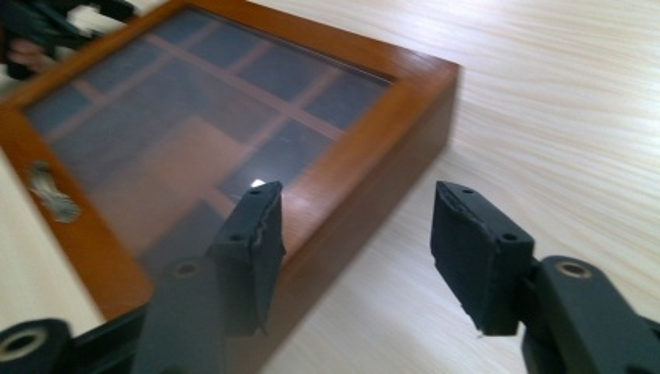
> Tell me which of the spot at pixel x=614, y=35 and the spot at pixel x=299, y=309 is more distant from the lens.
The spot at pixel x=614, y=35.
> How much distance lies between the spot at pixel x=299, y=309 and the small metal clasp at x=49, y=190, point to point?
~146 millimetres.
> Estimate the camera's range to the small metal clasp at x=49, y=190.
~177 millimetres.
